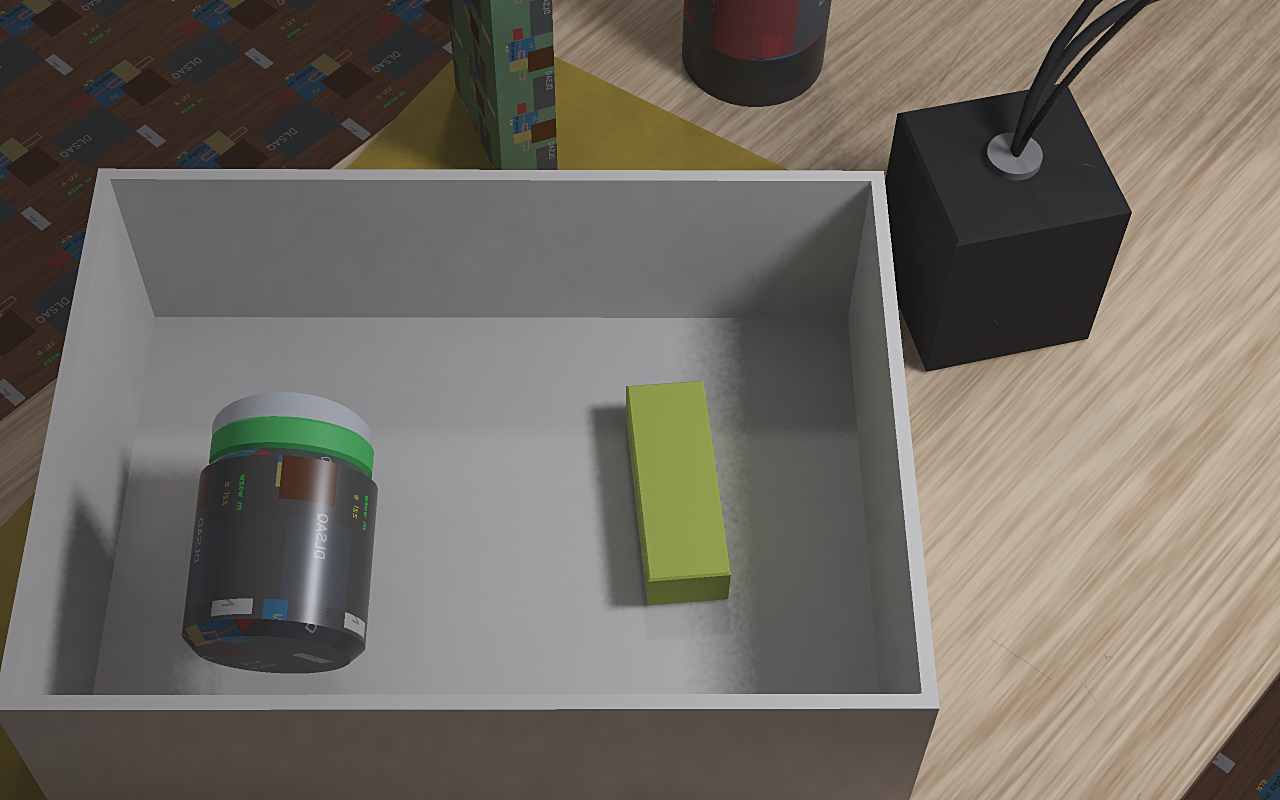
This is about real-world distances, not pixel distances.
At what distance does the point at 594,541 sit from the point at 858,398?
0.16m

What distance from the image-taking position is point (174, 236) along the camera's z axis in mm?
1021

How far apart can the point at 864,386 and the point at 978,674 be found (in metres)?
0.16

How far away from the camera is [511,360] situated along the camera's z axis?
1.07m

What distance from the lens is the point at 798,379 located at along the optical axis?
106.1 centimetres

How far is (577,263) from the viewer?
104.2 centimetres

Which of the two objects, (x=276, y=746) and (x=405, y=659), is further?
(x=405, y=659)

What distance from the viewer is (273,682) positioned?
955mm

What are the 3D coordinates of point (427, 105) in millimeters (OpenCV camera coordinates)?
(-129, -178, 1175)

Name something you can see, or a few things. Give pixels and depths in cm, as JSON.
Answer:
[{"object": "block", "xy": [676, 494], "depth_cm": 98.7}]

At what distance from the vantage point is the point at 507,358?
3.499ft

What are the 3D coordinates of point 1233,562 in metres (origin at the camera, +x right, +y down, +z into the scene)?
(0.308, 0.084, 1.005)

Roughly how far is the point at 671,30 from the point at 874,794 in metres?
0.53

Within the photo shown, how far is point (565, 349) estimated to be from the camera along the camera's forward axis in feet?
3.51

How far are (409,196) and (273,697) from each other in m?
0.29

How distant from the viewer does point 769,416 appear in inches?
41.23

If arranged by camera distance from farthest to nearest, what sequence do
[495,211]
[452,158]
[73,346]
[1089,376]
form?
[452,158], [1089,376], [495,211], [73,346]

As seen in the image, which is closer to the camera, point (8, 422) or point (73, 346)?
point (73, 346)
